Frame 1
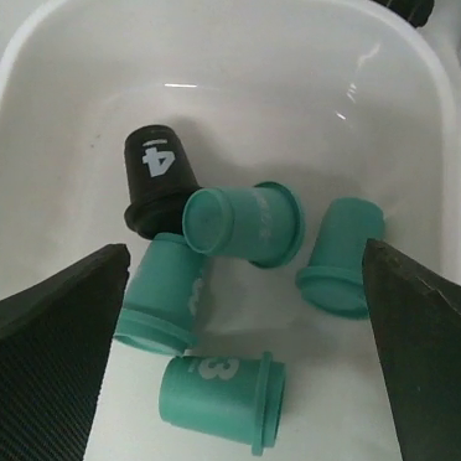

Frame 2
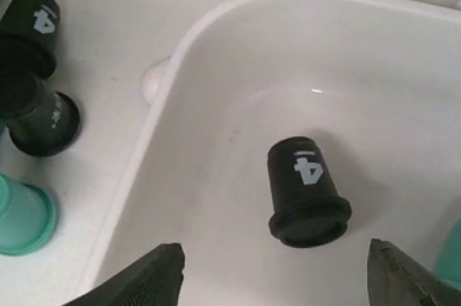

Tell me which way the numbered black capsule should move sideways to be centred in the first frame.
right
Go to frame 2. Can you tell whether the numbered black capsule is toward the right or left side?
right
